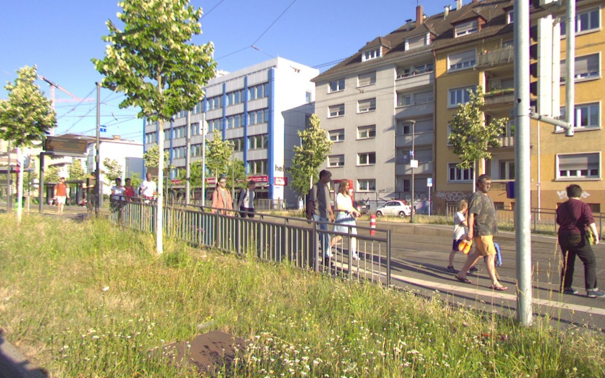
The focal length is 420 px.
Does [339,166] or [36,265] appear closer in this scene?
[36,265]

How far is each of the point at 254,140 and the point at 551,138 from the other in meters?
37.2

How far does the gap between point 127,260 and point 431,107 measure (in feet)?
117

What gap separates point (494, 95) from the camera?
108 ft

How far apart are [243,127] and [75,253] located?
167 ft

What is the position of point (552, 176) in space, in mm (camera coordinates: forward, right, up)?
(29734, 17920, 847)

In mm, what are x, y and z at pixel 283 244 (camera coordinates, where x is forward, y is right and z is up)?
(7402, -322, -943)

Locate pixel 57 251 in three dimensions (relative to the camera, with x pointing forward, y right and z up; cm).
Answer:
(941, -528, -132)

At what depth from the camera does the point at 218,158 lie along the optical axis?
106ft

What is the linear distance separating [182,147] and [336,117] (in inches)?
1301

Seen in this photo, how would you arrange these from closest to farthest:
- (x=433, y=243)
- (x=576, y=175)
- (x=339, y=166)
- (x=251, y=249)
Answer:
1. (x=251, y=249)
2. (x=433, y=243)
3. (x=576, y=175)
4. (x=339, y=166)

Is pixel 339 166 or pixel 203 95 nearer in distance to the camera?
pixel 203 95

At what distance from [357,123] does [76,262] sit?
39.2m

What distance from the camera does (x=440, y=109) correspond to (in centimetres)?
3860

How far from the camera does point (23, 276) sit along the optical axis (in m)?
7.04

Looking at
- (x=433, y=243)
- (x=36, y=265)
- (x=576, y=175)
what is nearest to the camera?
(x=36, y=265)

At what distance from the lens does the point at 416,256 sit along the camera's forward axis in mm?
9932

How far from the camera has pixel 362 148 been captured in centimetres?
4469

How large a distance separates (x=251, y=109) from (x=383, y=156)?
2246 centimetres

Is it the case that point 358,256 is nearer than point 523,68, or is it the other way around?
point 523,68

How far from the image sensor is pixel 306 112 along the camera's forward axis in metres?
59.6

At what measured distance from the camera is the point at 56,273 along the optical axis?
7319mm

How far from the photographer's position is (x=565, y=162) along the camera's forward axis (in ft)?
96.0
